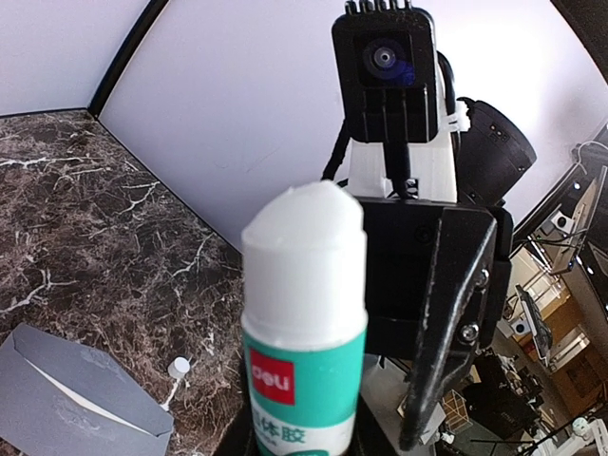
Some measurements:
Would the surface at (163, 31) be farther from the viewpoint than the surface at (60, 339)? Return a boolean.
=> True
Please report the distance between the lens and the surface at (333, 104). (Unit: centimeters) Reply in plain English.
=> The surface at (333, 104) sits about 64.6 centimetres away.
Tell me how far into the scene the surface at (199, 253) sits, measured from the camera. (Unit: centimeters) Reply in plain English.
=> Roughly 62.3 centimetres.
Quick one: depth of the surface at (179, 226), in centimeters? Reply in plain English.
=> It's about 63.7 centimetres away.
